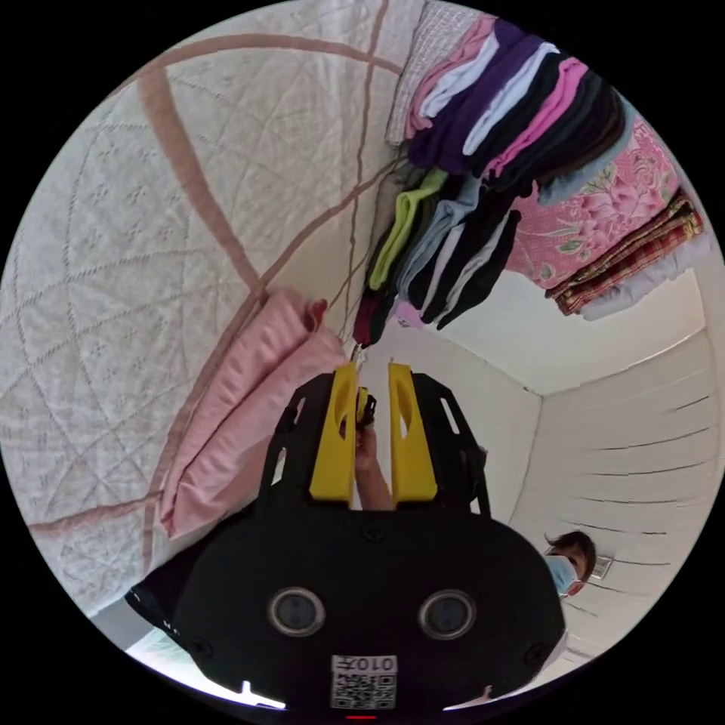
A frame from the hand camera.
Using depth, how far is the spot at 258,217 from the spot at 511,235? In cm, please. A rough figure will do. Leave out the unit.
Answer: 48
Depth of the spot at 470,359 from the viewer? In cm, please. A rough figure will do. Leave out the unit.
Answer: 208
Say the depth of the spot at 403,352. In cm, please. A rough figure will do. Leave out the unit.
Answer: 207
